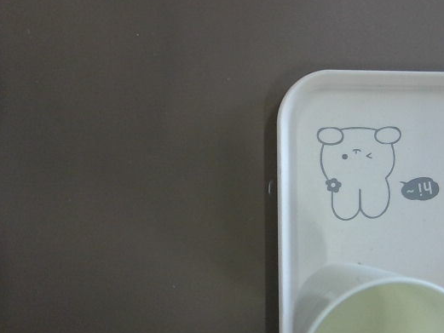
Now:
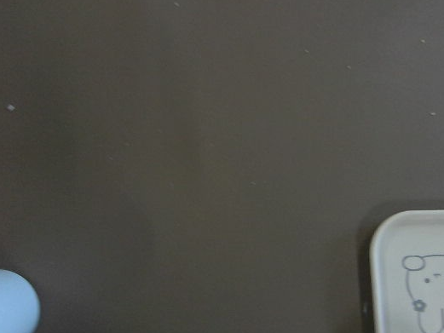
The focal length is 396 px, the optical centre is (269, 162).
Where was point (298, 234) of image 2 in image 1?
[190, 95]
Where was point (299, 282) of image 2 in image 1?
[190, 153]
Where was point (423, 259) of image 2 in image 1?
[342, 131]
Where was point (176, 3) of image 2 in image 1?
out of view
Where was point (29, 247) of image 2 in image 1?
out of view
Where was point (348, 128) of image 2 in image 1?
out of view
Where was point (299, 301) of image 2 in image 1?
[190, 176]
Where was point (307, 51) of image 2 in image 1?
out of view
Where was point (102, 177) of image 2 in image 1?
out of view
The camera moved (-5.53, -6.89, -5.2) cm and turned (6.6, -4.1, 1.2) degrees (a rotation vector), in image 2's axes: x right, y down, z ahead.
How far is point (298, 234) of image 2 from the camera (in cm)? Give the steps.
In image 1: (190, 95)
Lens distortion: small
With the camera's turn undone = (190, 95) rotated by (-6.6, 4.1, -1.2) degrees = (219, 143)
Disparity in y = 143 - 234 = -91 px
Pixels from centre = 143 - 162 = -19 px
Depth = (focal length * move down - pixels from centre * move ahead) / disparity = (396 * (-6.89) - (-19) * (-5.2)) / (-91) = (-2728.44 - 98.8) / (-91) = -2827.24 / (-91) = 31.1 cm
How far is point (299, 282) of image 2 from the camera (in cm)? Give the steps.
In image 1: (190, 153)
Lens distortion: small
With the camera's turn undone = (190, 153) rotated by (-6.6, 4.1, -1.2) degrees = (219, 200)
Disparity in y = 200 - 282 = -82 px
Pixels from centre = 200 - 162 = 38 px
Depth = (focal length * move down - pixels from centre * move ahead) / disparity = (396 * (-6.89) - 38 * (-5.2)) / (-82) = (-2728.44 - (-197.6)) / (-82) = -2530.84 / (-82) = 30.9 cm
